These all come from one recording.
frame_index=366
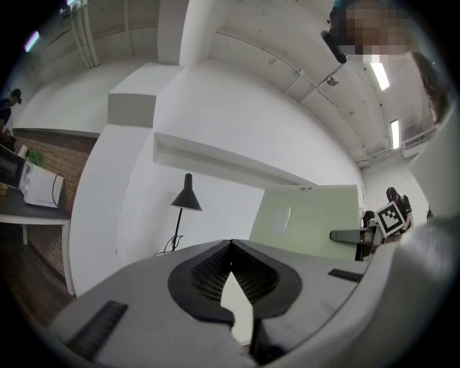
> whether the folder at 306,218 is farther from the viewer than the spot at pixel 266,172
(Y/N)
N
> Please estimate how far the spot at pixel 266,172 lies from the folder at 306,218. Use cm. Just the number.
75
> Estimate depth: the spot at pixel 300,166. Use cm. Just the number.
101
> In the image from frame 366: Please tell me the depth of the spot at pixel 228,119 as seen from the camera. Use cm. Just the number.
84
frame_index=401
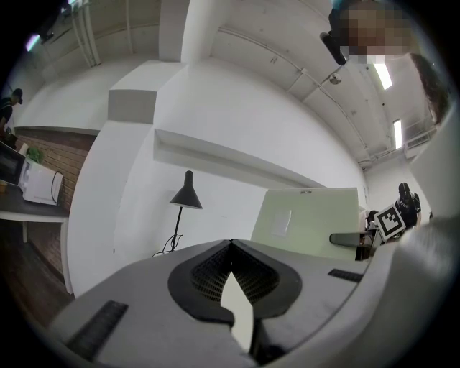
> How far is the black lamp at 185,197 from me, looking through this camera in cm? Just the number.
42
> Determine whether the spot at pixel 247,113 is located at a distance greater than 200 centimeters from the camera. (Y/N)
N
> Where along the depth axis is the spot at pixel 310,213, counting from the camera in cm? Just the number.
29
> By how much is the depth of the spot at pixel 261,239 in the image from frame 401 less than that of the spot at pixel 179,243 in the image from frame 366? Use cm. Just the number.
27
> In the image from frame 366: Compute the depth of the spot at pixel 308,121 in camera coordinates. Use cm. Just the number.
147
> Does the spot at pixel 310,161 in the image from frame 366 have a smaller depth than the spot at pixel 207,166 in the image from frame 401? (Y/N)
N
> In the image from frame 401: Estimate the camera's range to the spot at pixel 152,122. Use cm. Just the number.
55
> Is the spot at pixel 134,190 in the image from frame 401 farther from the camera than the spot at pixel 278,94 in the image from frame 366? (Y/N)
N
